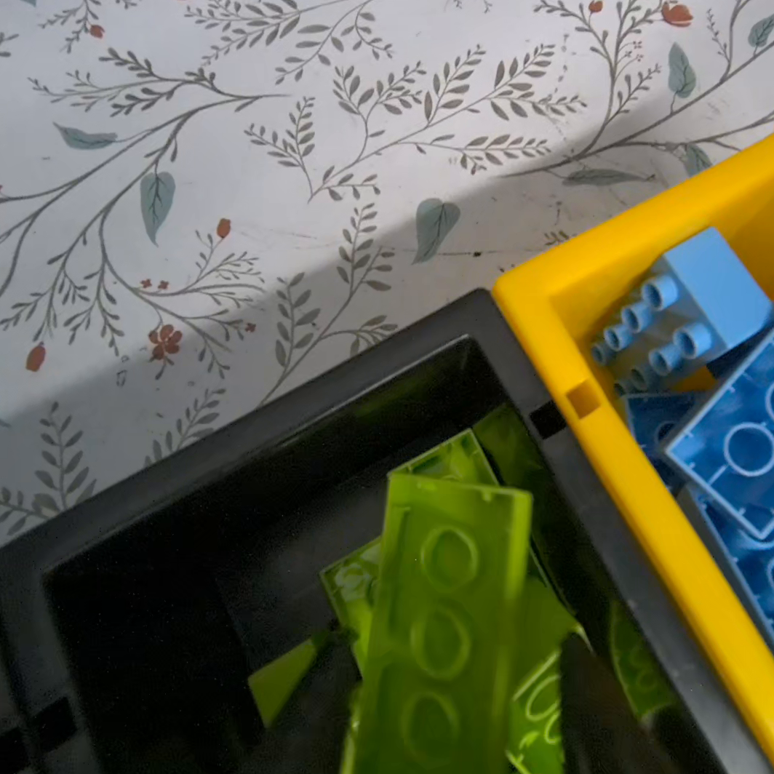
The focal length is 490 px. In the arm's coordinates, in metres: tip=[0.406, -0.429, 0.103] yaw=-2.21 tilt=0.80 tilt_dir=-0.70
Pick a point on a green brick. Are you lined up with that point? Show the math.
Green brick: at (447, 642)
Where the gripper would land if lowered vertically: (449, 659)
Offset right in the image ~ -0.001 m
Offset up in the image ~ 0.004 m
Image right, in the arm's axes = (cos(yaw), sin(yaw)) = (cos(-2.21), sin(-2.21)) = (-0.597, -0.803)
Image up, in the arm's axes = (-sin(yaw), cos(yaw)) = (0.803, -0.597)
Move = offset right * image right + offset up * image up = -0.001 * (-0.597, -0.803) + 0.004 * (0.803, -0.597) = (0.004, -0.002) m
New position = tip + move = (0.406, -0.429) + (0.004, -0.002) = (0.410, -0.431) m
Distance to move = sqrt(0.004**2 + (-0.002)**2) = 0.004 m
Lined up (within 0.02 m)? 0.004 < 0.02, so yes
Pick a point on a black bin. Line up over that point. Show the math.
Black bin: at (244, 468)
Where the gripper would land if lowered vertically: (449, 659)
Offset right in the image ~ -0.045 m
Offset up in the image ~ 0.035 m
Image right, in the arm's axes = (cos(yaw), sin(yaw)) = (cos(-2.21), sin(-2.21)) = (-0.597, -0.803)
Image up, in the arm's axes = (-sin(yaw), cos(yaw)) = (0.803, -0.597)
Move = offset right * image right + offset up * image up = -0.045 * (-0.597, -0.803) + 0.035 * (0.803, -0.597) = (0.055, 0.015) m
New position = tip + move = (0.406, -0.429) + (0.055, 0.015) = (0.461, -0.414) m
Distance to move = sqrt(0.055**2 + 0.015**2) = 0.057 m
Lined up to begin with (within 0.02 m)? 0.057 >= 0.02, so no
